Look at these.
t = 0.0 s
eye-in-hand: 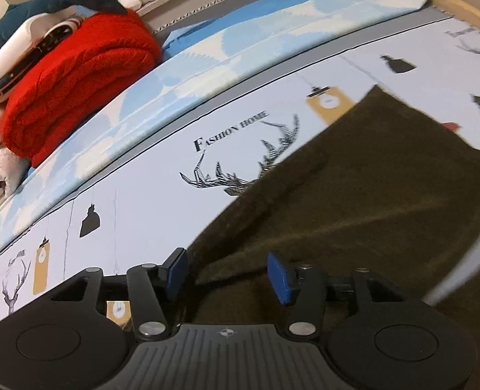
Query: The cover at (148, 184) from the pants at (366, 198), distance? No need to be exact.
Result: The distance of the cover at (148, 184) from the pants at (366, 198) is about 309 millimetres.
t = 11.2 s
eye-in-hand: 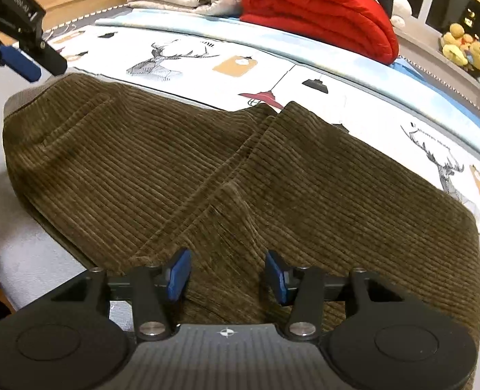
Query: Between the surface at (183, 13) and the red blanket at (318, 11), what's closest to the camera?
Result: In the comparison between the surface at (183, 13) and the red blanket at (318, 11), the closer to the camera is the red blanket at (318, 11).
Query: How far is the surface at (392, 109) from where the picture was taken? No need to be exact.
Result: The surface at (392, 109) has a depth from the camera of 487 millimetres.
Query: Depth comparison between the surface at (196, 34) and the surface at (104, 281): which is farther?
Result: Of the surface at (196, 34) and the surface at (104, 281), the one farther from the camera is the surface at (196, 34).
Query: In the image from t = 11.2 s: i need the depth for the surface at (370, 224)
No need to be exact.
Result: The scene depth at the surface at (370, 224) is 207 millimetres.
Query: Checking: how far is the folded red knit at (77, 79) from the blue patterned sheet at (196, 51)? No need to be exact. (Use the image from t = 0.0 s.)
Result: The straight-line distance between the folded red knit at (77, 79) and the blue patterned sheet at (196, 51) is 309 millimetres.
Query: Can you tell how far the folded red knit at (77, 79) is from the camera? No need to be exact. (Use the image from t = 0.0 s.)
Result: The folded red knit at (77, 79) is at a depth of 487 millimetres.
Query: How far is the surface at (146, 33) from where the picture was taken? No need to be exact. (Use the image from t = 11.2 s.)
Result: In camera coordinates, the surface at (146, 33) has a depth of 633 millimetres.
